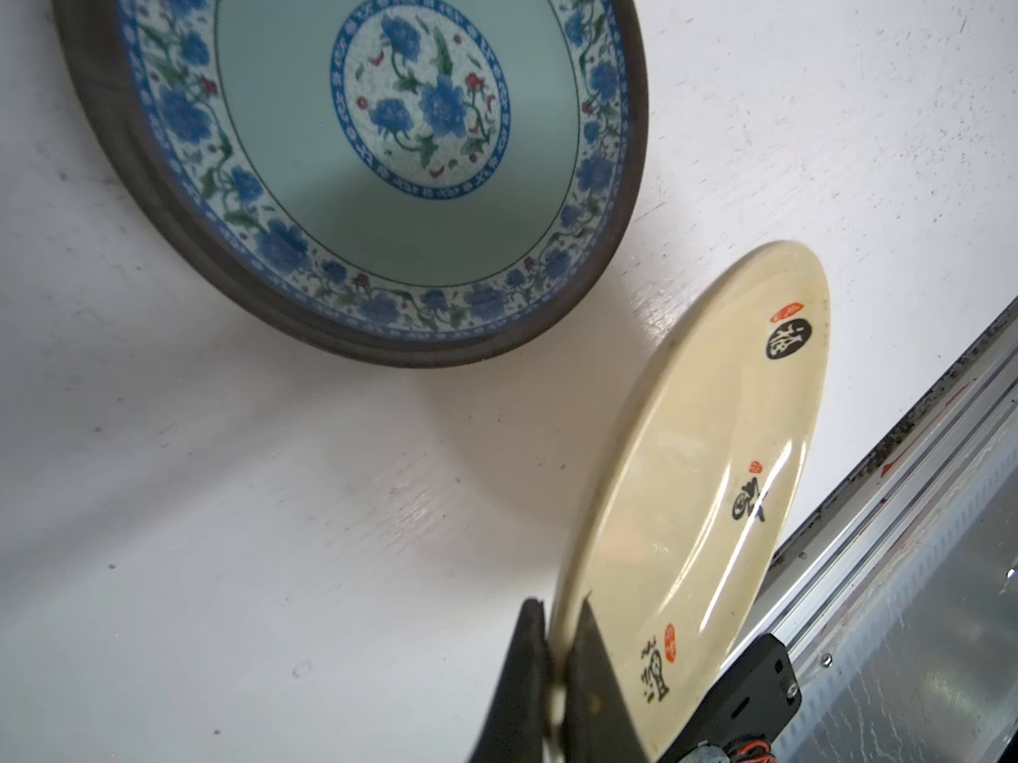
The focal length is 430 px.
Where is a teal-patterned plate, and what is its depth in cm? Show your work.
Pixel: (384, 160)
Endpoints: (126, 181), (639, 181)
Apparent size = 639 - 126 = 513 px
Actual size ≈ 14.2 cm
Distance from the camera = focal length · actual size / apparent size = 430 · 14.2 / 513 = 11.9 cm
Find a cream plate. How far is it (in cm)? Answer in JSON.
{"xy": [694, 490], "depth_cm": 14.7}
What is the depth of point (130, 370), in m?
0.116
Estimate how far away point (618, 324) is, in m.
0.184
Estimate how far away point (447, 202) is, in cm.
14.1
